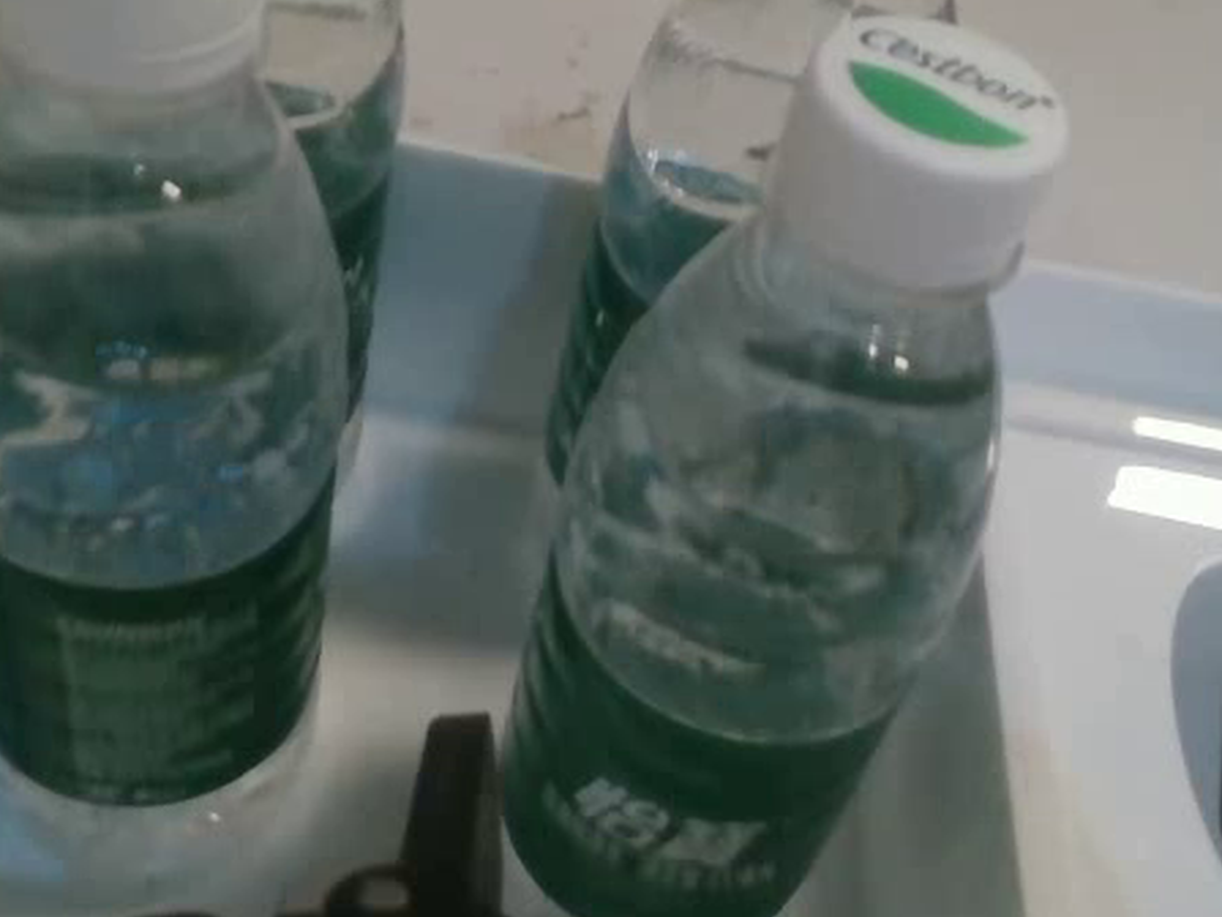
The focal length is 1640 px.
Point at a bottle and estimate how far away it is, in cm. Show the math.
Position in the image: (776, 495)
Edges: (604, 391), (970, 574)
Apparent span = sqrt((970 - 604)^2 + (574 - 391)^2) = 409 px
Real span: about 5.7 cm
Depth = focal length * real span / apparent span = 1640 * 5.7 / 409 = 22.9 cm
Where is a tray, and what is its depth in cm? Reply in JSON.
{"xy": [1206, 519], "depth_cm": 31.6}
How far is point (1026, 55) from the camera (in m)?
0.568
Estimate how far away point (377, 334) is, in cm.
38.0
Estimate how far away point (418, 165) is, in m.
0.345
